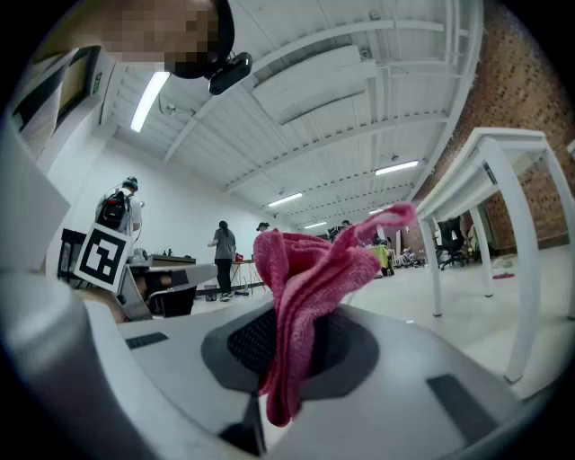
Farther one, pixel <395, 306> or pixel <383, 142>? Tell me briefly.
Pixel <383, 142>, I'd say.
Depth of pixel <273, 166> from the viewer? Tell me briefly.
2.96 m or so.
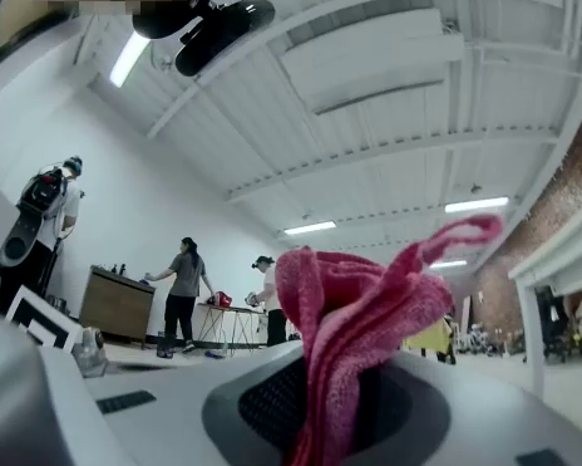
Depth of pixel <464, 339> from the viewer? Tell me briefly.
2.76 m or so.
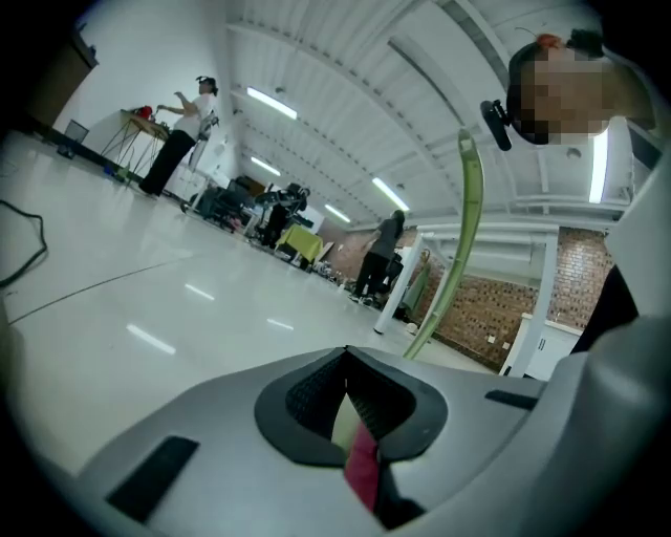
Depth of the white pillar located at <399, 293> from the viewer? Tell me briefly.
0.95 m or so.
